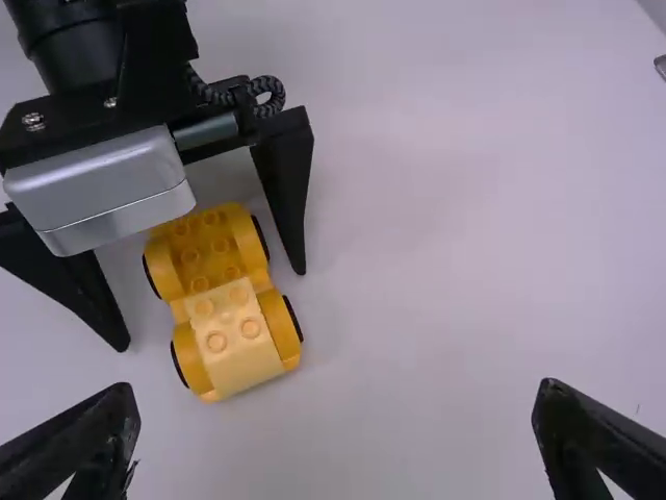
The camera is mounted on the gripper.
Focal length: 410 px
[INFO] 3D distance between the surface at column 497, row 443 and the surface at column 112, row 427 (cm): 20.2
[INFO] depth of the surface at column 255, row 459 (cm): 20.4
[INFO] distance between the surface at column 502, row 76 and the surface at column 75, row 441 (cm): 32.4
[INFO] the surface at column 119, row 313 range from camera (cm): 20.2
